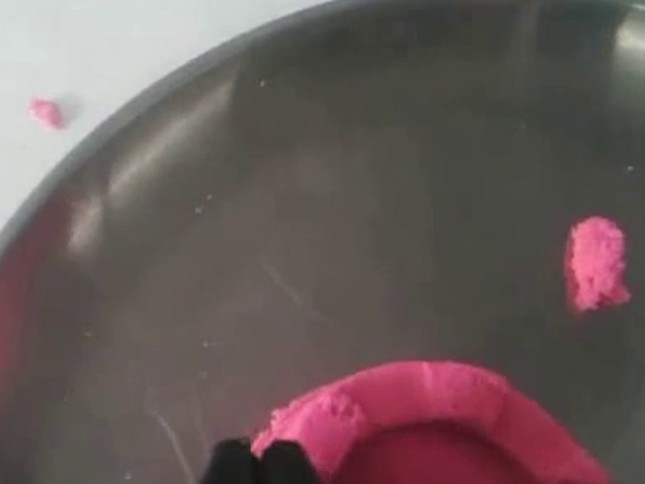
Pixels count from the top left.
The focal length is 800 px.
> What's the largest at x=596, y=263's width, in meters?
Looks like 0.014 m.
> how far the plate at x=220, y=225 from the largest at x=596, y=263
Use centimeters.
approx 8.7 cm
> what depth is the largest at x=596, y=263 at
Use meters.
0.186 m or so.
